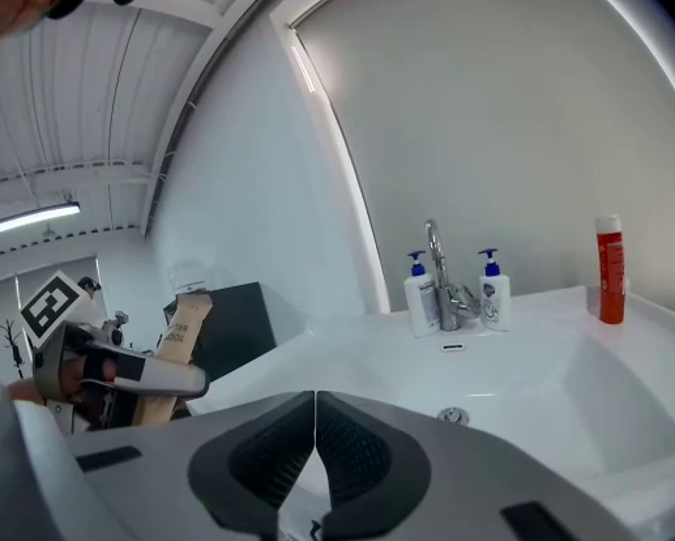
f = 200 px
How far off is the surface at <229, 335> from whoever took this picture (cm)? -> 75.9 cm
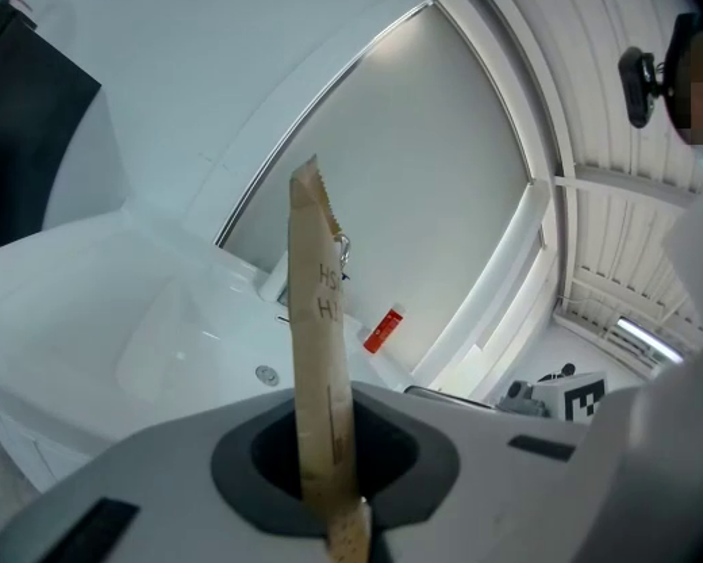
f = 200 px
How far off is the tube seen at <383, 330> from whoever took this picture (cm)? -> 77.1 cm
